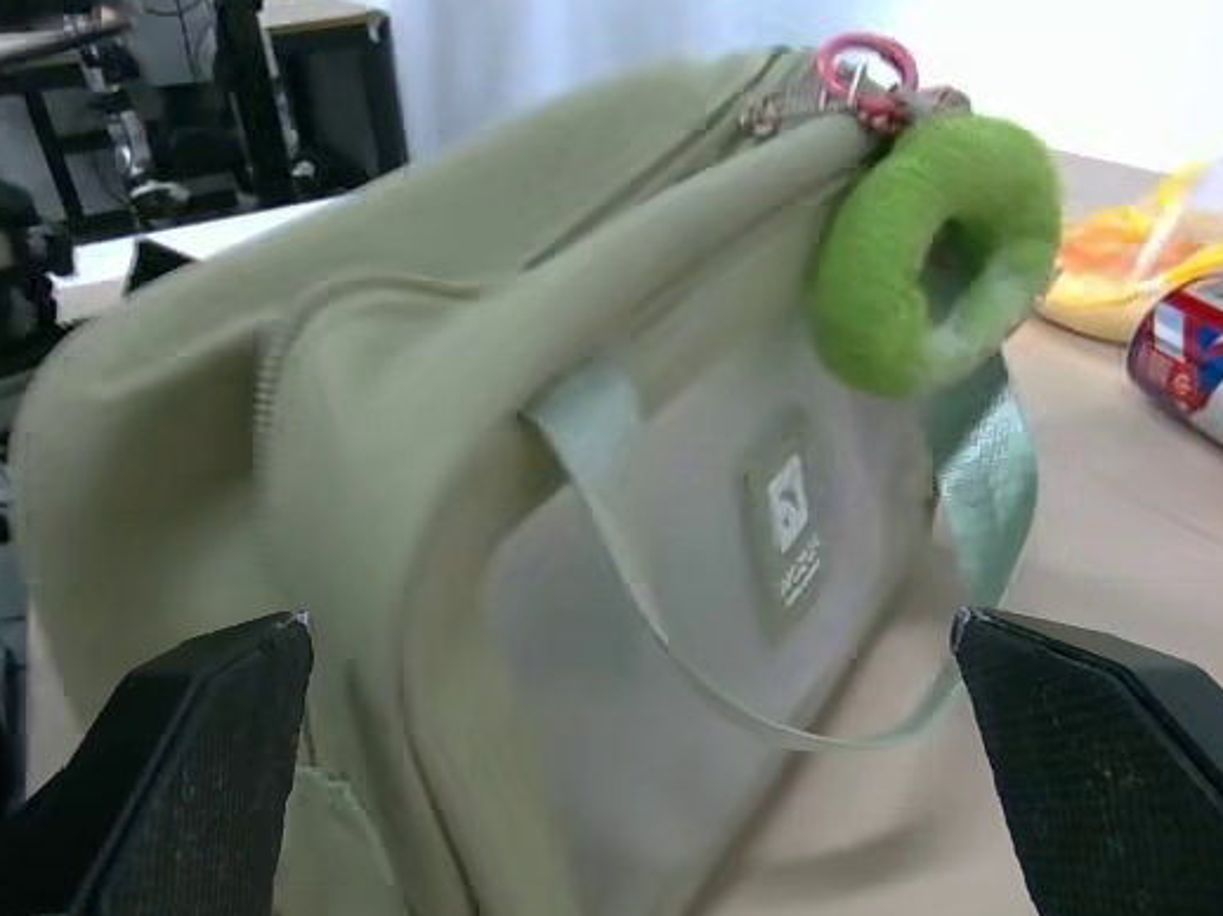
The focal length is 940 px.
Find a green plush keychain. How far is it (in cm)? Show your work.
Pixel: (966, 185)
Edges: (834, 372), (1038, 139)
Apparent span = √((1038 - 834)² + (372 - 139)²) = 310 px
Physical span ≈ 6.3 cm
Depth = focal length · physical span / apparent span = 940 · 6.3 / 310 = 19.1 cm
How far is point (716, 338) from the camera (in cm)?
17.1
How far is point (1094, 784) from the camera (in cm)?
7.7
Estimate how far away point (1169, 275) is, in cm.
38.8
